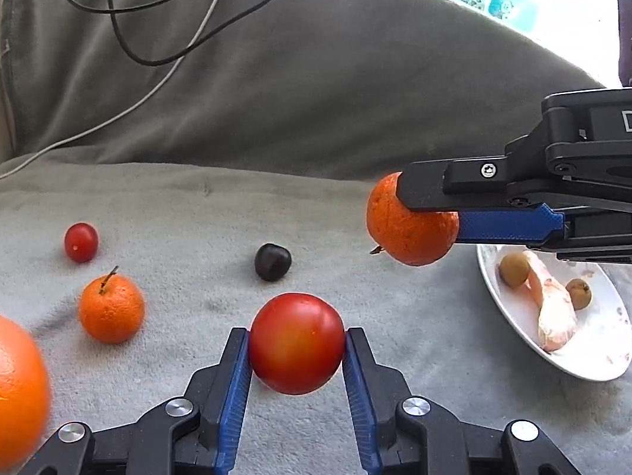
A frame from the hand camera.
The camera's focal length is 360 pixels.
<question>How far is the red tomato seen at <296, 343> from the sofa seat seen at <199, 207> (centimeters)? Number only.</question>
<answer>19.0</answer>
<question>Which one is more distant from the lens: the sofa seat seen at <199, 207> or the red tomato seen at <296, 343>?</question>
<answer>sofa seat</answer>
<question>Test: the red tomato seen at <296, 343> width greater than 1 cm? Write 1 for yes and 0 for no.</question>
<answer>1</answer>
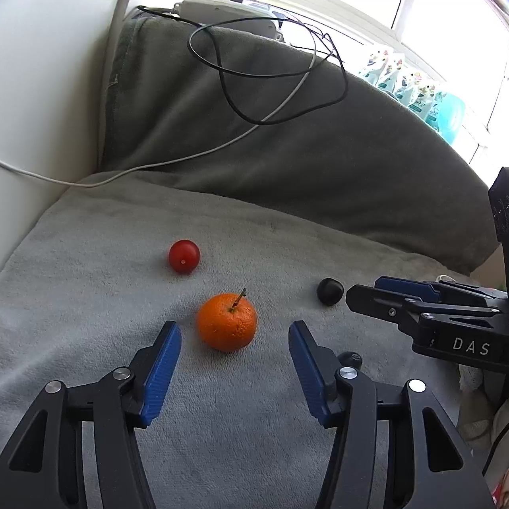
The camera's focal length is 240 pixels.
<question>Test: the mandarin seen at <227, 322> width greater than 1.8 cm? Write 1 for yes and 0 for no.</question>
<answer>1</answer>
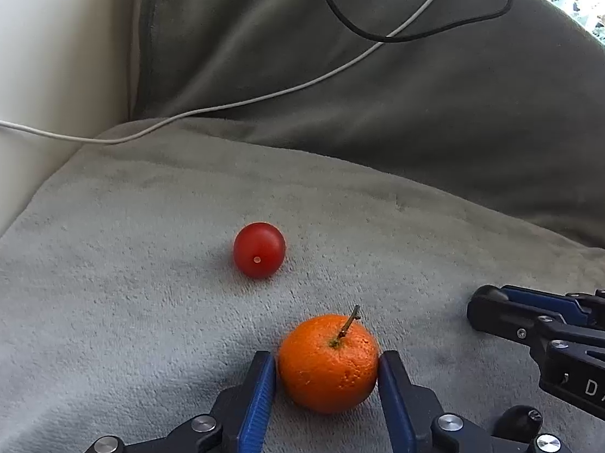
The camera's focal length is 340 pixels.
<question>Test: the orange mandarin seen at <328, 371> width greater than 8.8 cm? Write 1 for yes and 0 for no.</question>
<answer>0</answer>
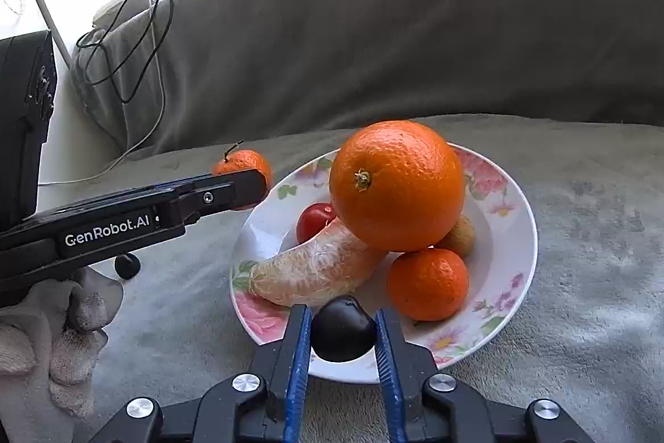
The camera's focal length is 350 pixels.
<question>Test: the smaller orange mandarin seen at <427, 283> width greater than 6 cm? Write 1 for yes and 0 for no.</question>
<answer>0</answer>
